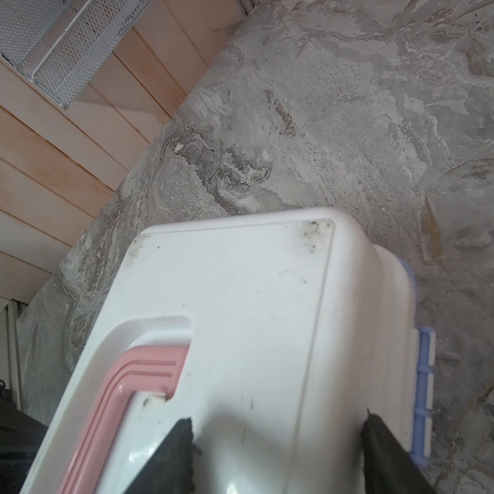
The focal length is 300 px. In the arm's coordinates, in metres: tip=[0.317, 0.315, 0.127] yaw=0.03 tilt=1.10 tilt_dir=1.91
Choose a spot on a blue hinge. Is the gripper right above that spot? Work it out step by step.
Blue hinge: at (425, 373)
Going straight down, the gripper lands at: (267, 435)
Error right in the image ≈ 0.047 m
Error up in the image ≈ 0.019 m
Image right, in the arm's axes = (cos(yaw), sin(yaw)) = (cos(0.03), sin(0.03)) = (1.000, 0.030)
Image up, in the arm's axes = (-sin(yaw), cos(yaw)) = (-0.030, 1.000)
Move = error right * image right + error up * image up = 0.047 * (1.000, 0.030) + 0.019 * (-0.030, 1.000) = (0.046, 0.020) m
New position = tip + move = (0.317, 0.315) + (0.046, 0.020) = (0.363, 0.335) m
Length of the move = sqrt(0.046^2 + 0.020^2) = 0.050 m
Lined up (within 0.02 m)? 0.050 >= 0.02, so no
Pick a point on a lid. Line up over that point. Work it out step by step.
Lid: at (257, 303)
Going straight down, the gripper lands at: (267, 435)
Error right in the image ≈ 0.003 m
Error up in the image ≈ 0.037 m
Image right, in the arm's axes = (cos(yaw), sin(yaw)) = (cos(0.03), sin(0.03)) = (1.000, 0.030)
Image up, in the arm's axes = (-sin(yaw), cos(yaw)) = (-0.030, 1.000)
Move = error right * image right + error up * image up = 0.003 * (1.000, 0.030) + 0.037 * (-0.030, 1.000) = (0.002, 0.037) m
New position = tip + move = (0.317, 0.315) + (0.002, 0.037) = (0.319, 0.352) m
Length of the move = sqrt(0.002^2 + 0.037^2) = 0.037 m
Lined up before the move (within 0.02 m)? 0.037 >= 0.02, so no
